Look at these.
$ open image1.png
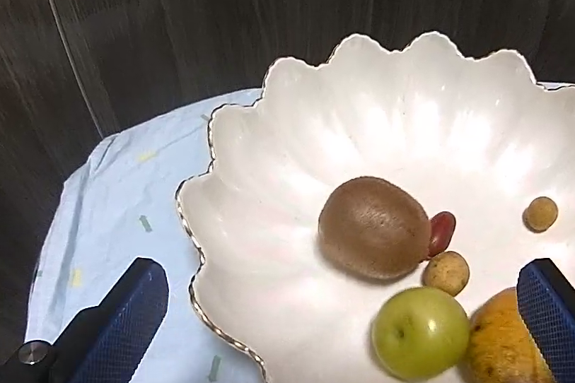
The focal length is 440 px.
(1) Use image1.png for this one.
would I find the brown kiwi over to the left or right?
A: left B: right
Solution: B
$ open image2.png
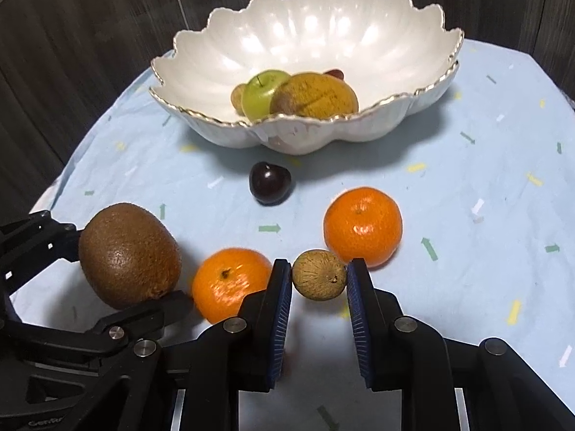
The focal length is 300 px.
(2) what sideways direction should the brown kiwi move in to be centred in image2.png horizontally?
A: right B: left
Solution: A
